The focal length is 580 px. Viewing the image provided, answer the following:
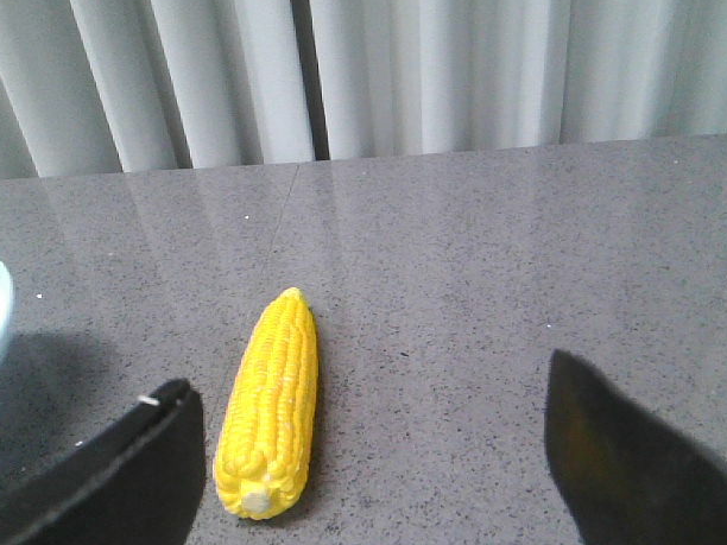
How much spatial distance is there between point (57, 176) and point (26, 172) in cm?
4.8

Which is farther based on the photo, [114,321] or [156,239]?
[156,239]

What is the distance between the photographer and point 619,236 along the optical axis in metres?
0.511

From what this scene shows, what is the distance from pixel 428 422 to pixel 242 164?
49.8 centimetres

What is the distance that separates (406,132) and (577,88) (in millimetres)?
204

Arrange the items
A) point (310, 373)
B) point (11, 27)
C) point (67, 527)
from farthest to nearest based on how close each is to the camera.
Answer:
point (11, 27) → point (310, 373) → point (67, 527)

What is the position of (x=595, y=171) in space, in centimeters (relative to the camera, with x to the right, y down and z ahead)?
(24.8, -10.8, 62.5)

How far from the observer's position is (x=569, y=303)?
0.440 meters

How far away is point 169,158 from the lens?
74.8cm

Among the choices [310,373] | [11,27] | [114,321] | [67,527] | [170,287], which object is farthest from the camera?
[11,27]

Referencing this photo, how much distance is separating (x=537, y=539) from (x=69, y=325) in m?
0.376

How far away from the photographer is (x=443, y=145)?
2.312 ft

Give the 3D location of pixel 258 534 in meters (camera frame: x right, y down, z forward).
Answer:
(-0.054, 0.134, 0.306)

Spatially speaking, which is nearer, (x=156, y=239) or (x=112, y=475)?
(x=112, y=475)

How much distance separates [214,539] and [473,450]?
14.7 centimetres

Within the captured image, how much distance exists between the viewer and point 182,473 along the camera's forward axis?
0.343ft

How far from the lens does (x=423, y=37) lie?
0.638 metres

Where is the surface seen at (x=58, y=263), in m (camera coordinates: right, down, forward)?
(-0.288, -0.009, 0.559)

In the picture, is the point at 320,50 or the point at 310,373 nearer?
the point at 310,373

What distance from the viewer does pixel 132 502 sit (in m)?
0.086

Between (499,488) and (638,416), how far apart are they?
24.4 centimetres

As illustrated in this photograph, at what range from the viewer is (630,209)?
1.803ft

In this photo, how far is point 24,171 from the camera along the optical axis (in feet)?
2.472
